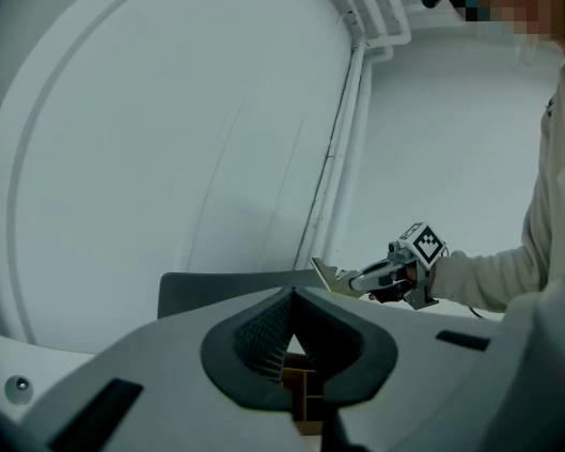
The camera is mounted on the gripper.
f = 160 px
<question>Quick one: depth of the point at [269, 86]? Tell me briefly.</question>
<answer>44.3cm or so.</answer>
<question>The point at [278, 164] — depth? Tell me briefly.</question>
<answer>About 57.0cm from the camera.</answer>
<question>Find out if the point at [244, 291] is farther than 20cm from the camera</question>
<answer>Yes.</answer>
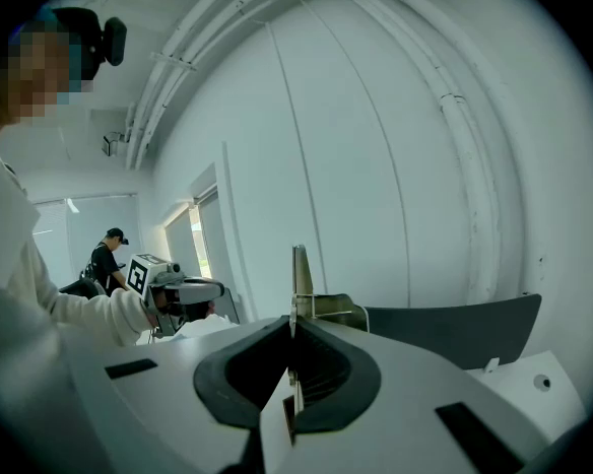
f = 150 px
<question>Quick one: depth of the point at [405, 226]? Tell me briefly.</question>
<answer>42.2cm or so.</answer>
<question>The point at [372, 294] — depth? Tell me briefly.</question>
<answer>About 49.6cm from the camera.</answer>
<question>Find out if the point at [151, 222] is farther than 100cm from the camera</question>
<answer>Yes.</answer>
